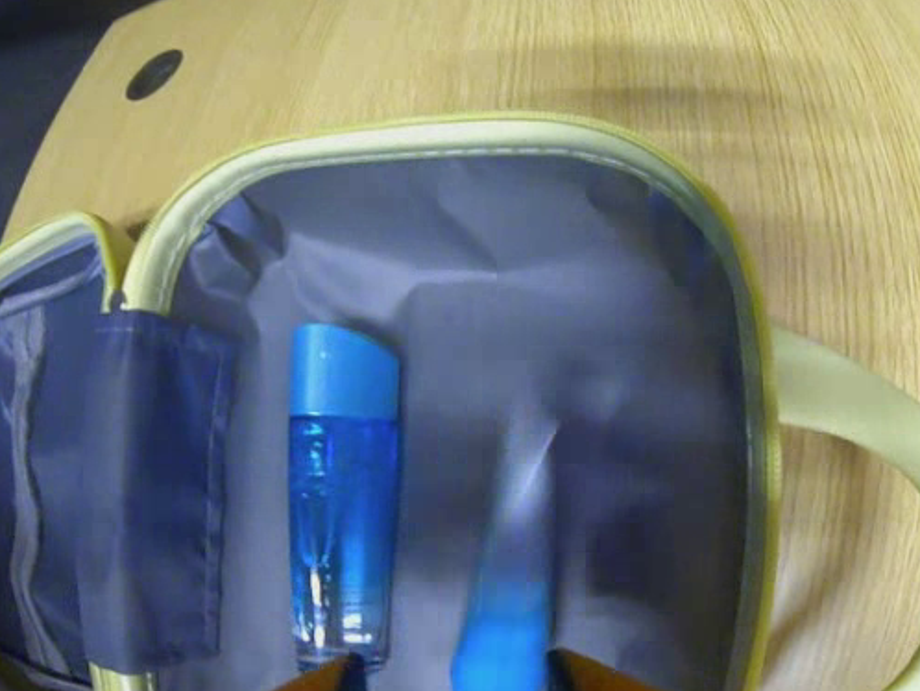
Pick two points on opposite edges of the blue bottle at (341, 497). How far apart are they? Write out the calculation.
True size ≈ 3.9 cm
Edges: (289, 497), (398, 497)
Size in pixels = 398 - 289 = 109 px
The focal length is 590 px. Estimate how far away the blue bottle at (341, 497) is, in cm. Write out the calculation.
Distance from the camera = focal length × true size / size in pixels = 590 × 3.9 / 109 = 21.1 cm
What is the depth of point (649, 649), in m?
0.175
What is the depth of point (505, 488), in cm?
20.2
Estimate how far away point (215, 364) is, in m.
0.227
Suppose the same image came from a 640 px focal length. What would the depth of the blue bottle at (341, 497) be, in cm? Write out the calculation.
Distance from the camera = focal length × true size / size in pixels = 640 × 3.9 / 109 = 22.9 cm
